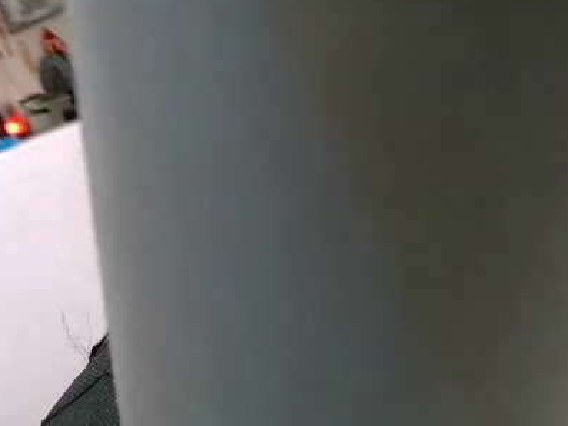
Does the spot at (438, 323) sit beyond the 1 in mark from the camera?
Yep
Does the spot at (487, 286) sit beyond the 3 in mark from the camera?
Nope
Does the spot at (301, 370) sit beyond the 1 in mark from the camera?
Yep
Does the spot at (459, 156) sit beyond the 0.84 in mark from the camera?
Yep
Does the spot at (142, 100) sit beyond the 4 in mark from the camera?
Nope
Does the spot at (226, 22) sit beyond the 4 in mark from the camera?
Nope
